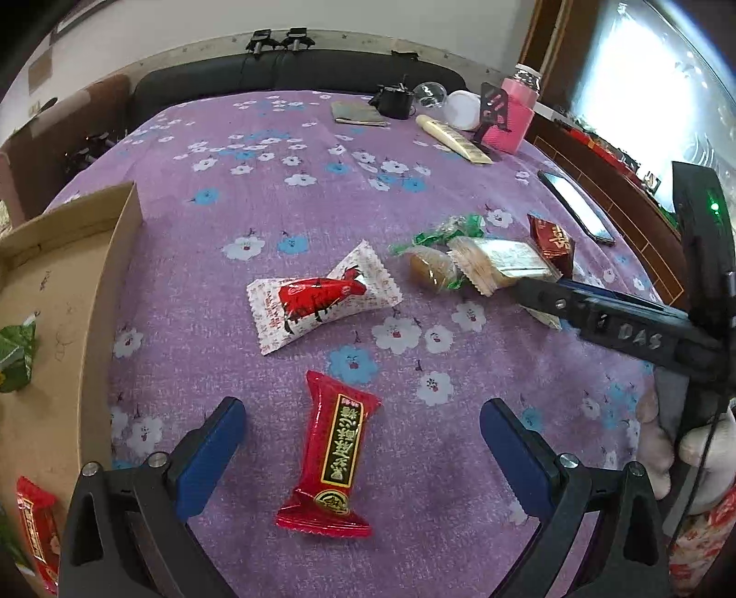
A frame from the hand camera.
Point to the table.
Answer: (285, 193)
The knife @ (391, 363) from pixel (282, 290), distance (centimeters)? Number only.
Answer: Can't see any knife
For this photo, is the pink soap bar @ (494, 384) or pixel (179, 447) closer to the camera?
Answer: Pink soap bar not found
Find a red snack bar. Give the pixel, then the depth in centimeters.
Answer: (333, 455), 9.4 cm
